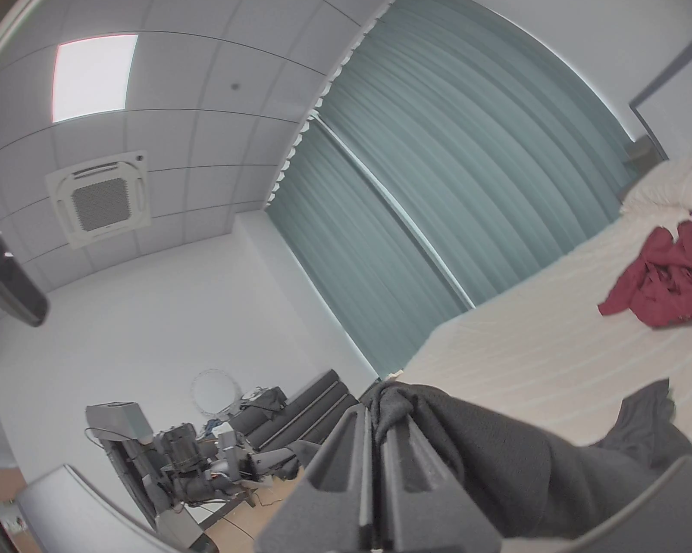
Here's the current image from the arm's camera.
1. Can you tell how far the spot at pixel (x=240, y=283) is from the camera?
2837mm
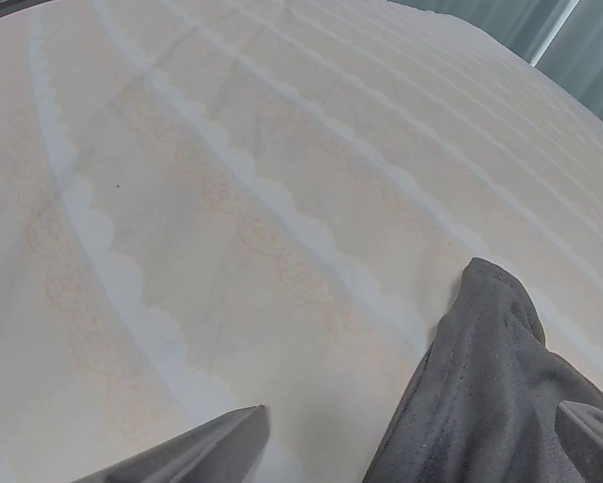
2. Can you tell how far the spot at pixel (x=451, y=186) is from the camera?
193mm
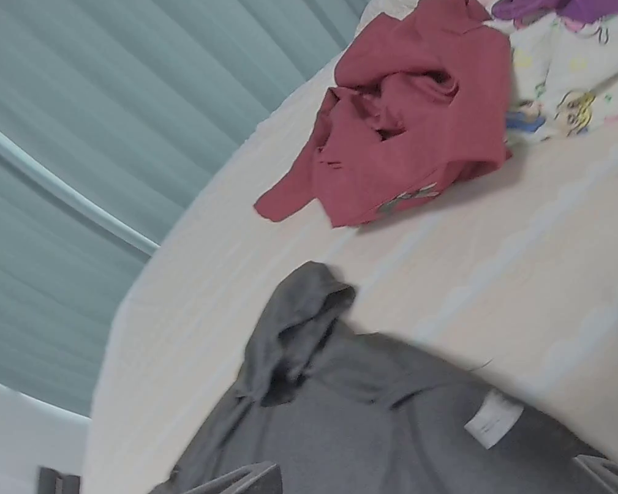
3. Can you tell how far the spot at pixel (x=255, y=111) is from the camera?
1433mm
